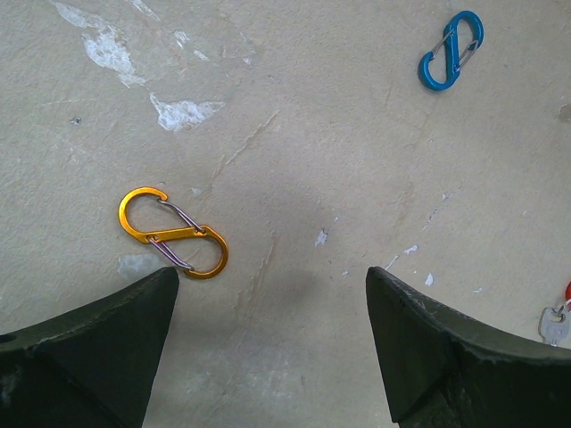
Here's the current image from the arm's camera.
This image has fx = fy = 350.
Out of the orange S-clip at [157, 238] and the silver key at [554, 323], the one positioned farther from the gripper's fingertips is the silver key.
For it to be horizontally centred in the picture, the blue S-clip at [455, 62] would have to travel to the left.
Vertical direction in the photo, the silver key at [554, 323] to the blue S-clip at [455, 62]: up.
